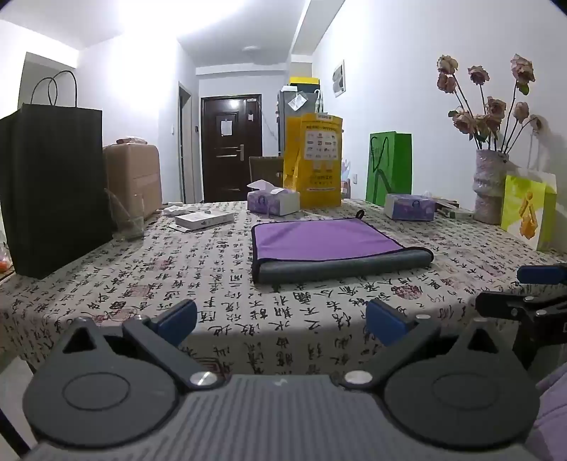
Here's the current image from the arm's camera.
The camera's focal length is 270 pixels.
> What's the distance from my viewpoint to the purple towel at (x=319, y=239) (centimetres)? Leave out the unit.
53.3
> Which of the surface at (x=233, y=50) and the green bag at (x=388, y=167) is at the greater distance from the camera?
surface at (x=233, y=50)
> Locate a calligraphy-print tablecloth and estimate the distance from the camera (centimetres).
(x=212, y=284), 36.1 centimetres
